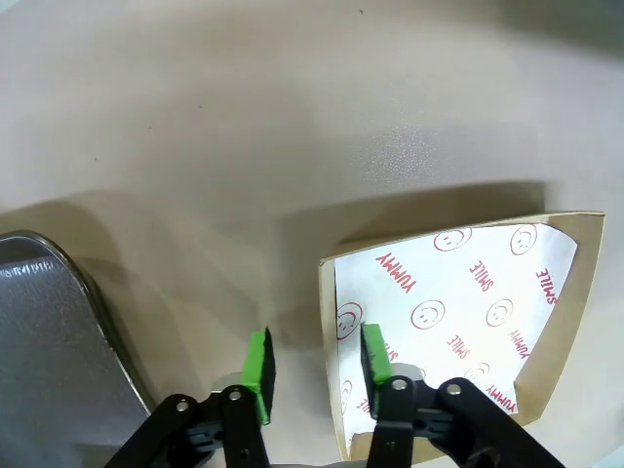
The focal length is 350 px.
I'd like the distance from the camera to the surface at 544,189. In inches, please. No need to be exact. Close to 6 in.
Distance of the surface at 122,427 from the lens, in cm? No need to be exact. Its depth is about 17 cm.
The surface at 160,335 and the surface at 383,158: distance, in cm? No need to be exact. Estimated: 13 cm.
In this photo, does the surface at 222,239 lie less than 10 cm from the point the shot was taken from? No.
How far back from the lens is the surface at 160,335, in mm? 155 mm from the camera.
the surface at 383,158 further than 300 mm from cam No.
